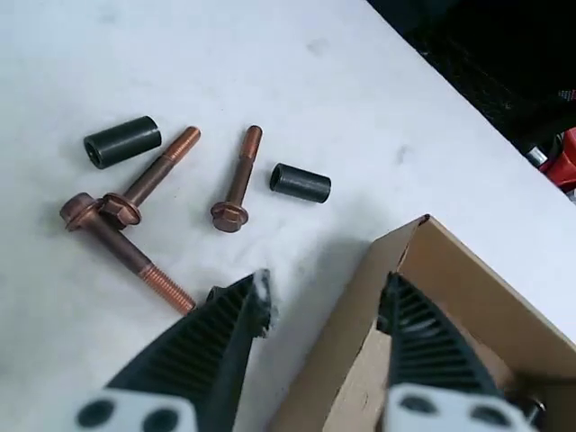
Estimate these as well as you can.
the bolt at [122, 251] depth from viewpoint - 19.1 centimetres.
the spot at [31, 393] depth from viewpoint - 16.3 centimetres.
the spot at [60, 146] depth from viewpoint - 20.9 centimetres.
the spot at [529, 247] depth from viewpoint - 36.4 centimetres.
the spot at [275, 159] depth from viewpoint - 27.1 centimetres.
the spot at [160, 21] depth from viewpoint - 27.5 centimetres.
the bolt at [122, 251] to the spot at [31, 393] straight line - 6.7 centimetres.
